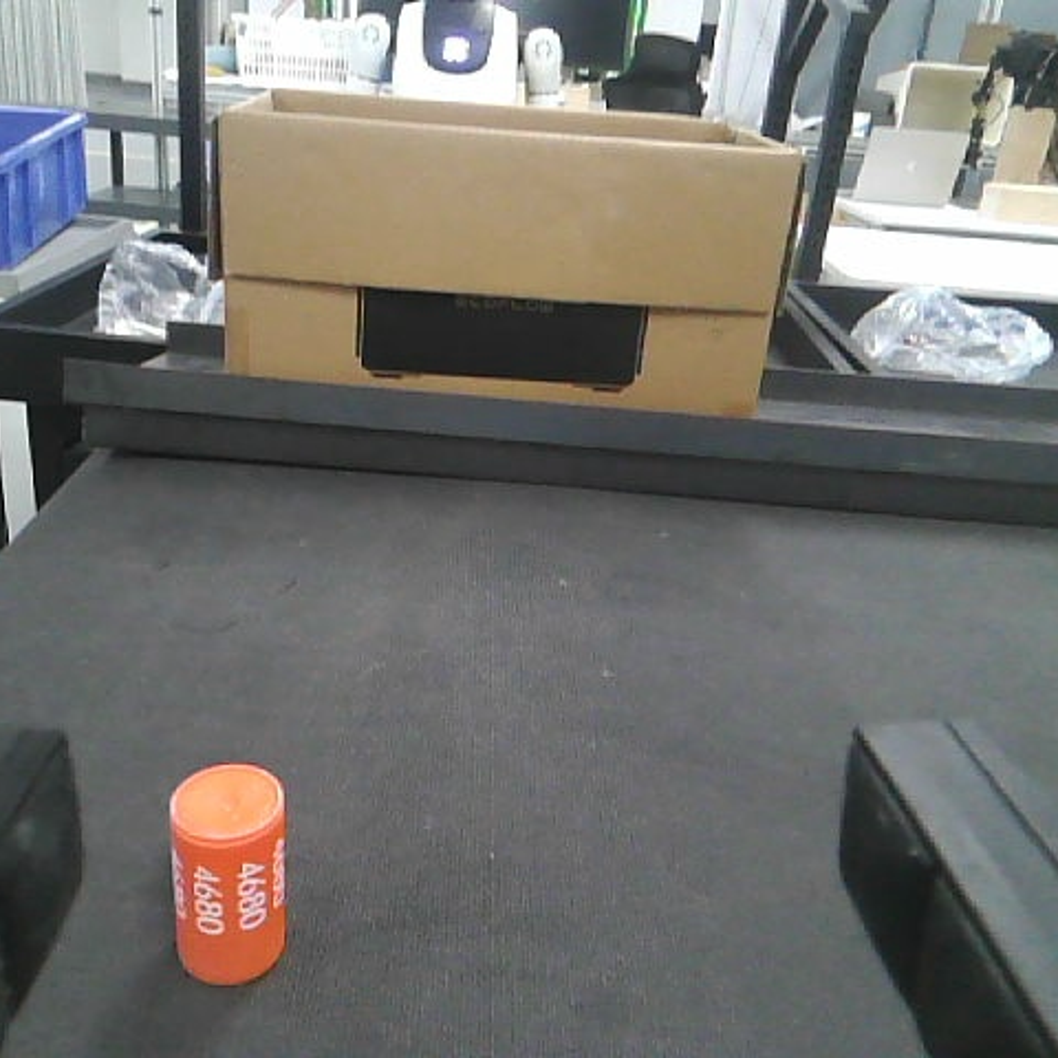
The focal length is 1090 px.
Q1. Is the orange canister's width under 4 inches?
A1. Yep.

Q2. How long is the orange canister? Reply in plain English.
A2. I'd say 3.5 inches.

